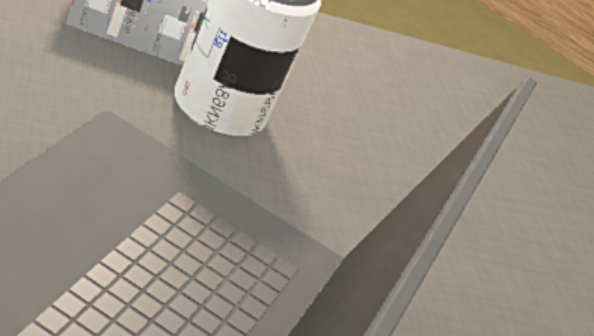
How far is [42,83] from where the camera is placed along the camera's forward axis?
2.778 ft

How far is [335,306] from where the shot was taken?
59.2cm

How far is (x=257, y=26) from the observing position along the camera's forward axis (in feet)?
2.684

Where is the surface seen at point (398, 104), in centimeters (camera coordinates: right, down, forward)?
(10.6, -6.6, 105.5)

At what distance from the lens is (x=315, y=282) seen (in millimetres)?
765

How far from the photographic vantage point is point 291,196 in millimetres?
859

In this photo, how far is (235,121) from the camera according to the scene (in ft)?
2.870

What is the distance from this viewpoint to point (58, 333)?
63.0cm

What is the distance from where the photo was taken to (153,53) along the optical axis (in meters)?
0.944
